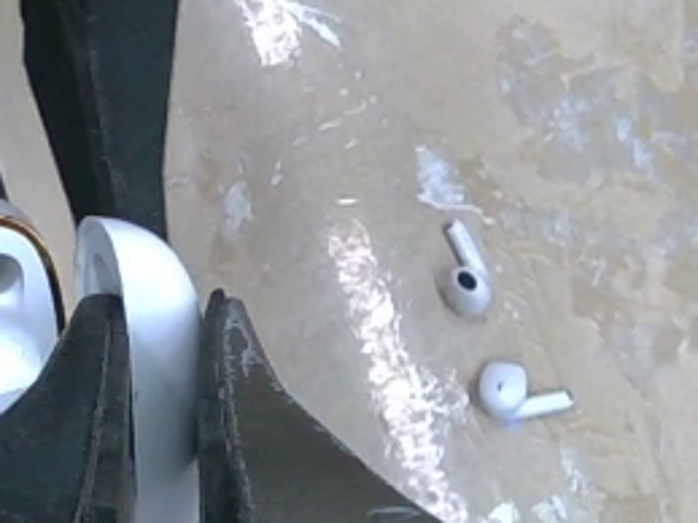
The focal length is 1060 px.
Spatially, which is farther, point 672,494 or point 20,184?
point 672,494

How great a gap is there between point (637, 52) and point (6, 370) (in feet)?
0.96

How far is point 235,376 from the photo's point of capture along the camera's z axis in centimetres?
10.9

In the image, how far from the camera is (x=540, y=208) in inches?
14.66

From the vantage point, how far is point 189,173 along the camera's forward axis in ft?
1.16

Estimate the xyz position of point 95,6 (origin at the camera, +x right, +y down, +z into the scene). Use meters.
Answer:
(-0.033, -0.033, 0.133)

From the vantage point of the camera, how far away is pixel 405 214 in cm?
36.5

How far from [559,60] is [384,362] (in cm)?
12.1

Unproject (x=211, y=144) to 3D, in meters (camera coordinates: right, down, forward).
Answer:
(-0.047, -0.040, 0.356)

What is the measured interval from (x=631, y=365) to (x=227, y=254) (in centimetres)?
13.9

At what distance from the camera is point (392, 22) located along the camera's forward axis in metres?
0.37

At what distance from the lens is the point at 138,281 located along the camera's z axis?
0.448 ft

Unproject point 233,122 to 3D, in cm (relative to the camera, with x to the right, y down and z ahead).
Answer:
(-4.0, -4.7, 35.8)

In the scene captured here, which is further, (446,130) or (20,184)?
(446,130)

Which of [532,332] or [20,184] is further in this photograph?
[532,332]

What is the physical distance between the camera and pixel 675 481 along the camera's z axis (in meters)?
0.37

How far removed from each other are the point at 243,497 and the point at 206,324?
0.172ft

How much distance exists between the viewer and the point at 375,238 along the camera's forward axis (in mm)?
363

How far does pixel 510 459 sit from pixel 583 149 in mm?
107

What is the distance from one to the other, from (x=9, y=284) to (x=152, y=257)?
0.073ft

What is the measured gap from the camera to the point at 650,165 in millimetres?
380
